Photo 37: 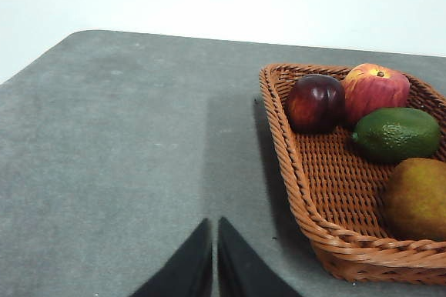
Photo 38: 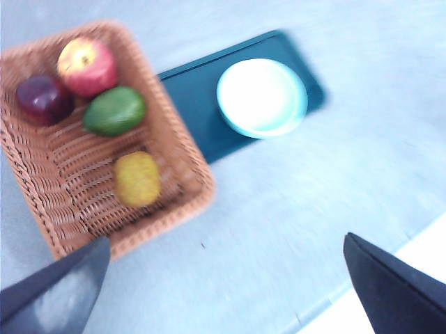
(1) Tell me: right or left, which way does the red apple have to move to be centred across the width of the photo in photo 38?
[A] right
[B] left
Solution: [A]
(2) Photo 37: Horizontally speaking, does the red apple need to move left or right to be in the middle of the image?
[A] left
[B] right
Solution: [A]
